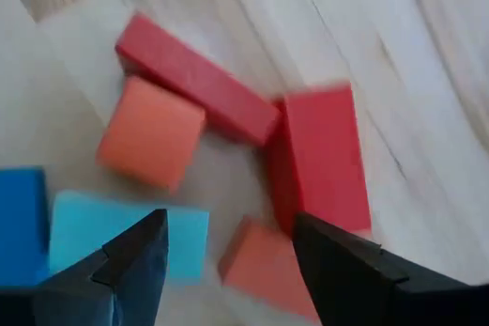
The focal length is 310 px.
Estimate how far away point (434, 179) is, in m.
0.15
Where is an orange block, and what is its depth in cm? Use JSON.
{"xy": [150, 131], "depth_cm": 10.4}
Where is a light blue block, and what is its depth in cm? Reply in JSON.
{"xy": [99, 222], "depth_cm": 11.8}
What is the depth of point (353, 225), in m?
0.12
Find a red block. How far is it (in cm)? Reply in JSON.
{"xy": [318, 154], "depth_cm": 11.4}
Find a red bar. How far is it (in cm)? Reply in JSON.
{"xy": [195, 80], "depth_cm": 10.4}
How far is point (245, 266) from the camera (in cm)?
12.9
